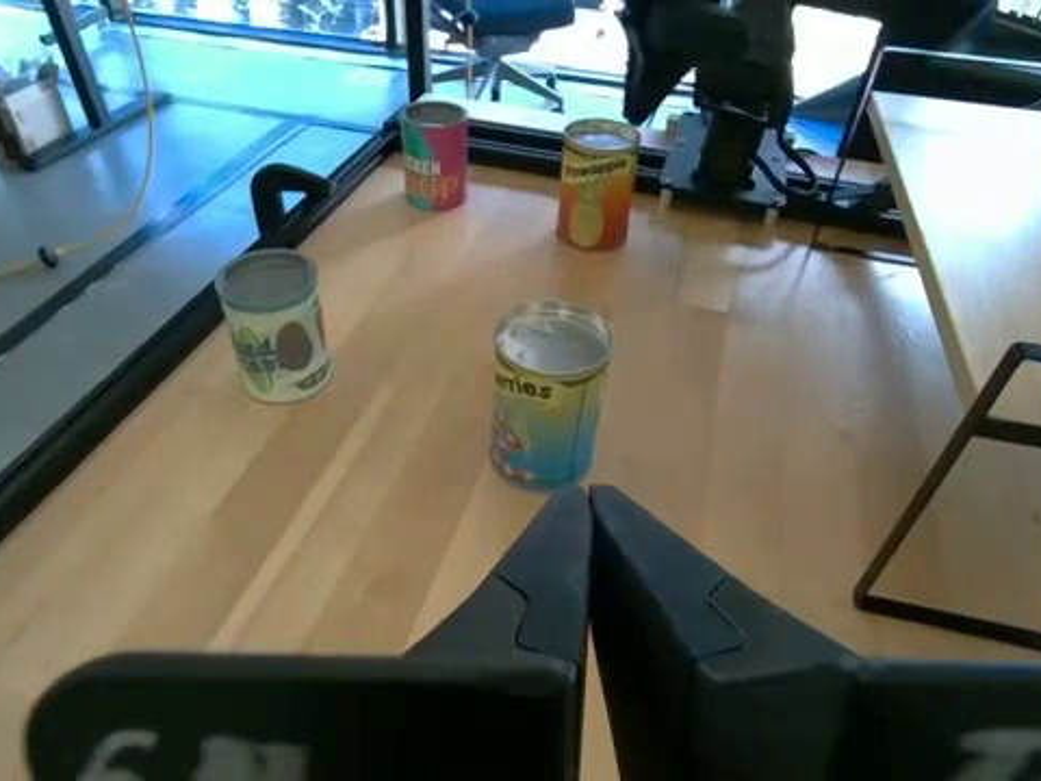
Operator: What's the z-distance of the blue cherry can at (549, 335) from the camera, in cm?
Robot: about 40.3 cm
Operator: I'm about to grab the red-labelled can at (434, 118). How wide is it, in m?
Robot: about 0.060 m
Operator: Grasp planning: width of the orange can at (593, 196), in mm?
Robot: about 62 mm
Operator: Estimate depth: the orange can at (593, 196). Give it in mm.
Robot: about 623 mm
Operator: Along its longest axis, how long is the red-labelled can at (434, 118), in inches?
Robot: about 4.0 in
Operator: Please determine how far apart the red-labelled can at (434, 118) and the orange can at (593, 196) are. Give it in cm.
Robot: about 17.2 cm
